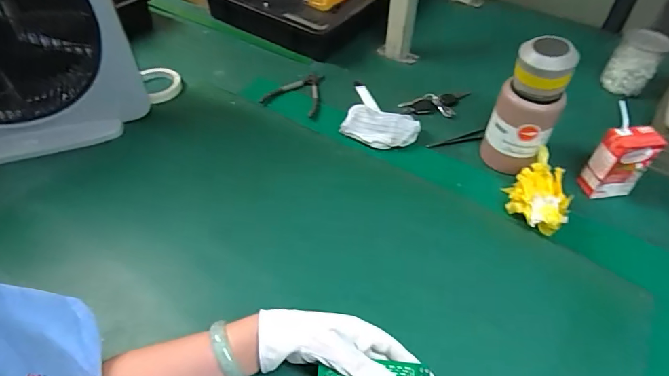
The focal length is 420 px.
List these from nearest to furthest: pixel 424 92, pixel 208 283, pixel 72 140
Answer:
pixel 208 283, pixel 72 140, pixel 424 92

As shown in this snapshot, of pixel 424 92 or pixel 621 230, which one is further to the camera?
pixel 424 92

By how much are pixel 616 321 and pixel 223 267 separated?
50.0 centimetres

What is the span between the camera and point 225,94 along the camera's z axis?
777 millimetres

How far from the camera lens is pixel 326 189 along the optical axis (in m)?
0.65

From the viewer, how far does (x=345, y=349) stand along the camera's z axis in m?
0.41

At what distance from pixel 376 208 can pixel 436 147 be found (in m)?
0.18

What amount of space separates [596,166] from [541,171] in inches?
3.09

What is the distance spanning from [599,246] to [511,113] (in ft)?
0.73

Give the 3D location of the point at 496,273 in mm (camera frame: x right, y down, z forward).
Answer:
(213, 113, 549)

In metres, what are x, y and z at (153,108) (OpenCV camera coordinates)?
(-0.327, -0.142, 0.752)

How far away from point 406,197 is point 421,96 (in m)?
0.26

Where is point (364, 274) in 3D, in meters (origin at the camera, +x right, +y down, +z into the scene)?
(0.040, 0.116, 0.559)

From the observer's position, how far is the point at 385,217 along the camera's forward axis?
60.7 centimetres

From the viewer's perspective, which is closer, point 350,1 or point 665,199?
point 665,199

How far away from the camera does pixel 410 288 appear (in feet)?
1.78

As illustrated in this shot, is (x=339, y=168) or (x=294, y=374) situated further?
(x=339, y=168)

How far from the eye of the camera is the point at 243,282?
545 mm

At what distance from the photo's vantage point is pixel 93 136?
68.3 cm

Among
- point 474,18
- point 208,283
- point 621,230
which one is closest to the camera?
point 208,283

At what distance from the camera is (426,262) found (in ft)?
1.85

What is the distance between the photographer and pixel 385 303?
1.747 feet

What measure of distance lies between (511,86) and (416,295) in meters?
0.33
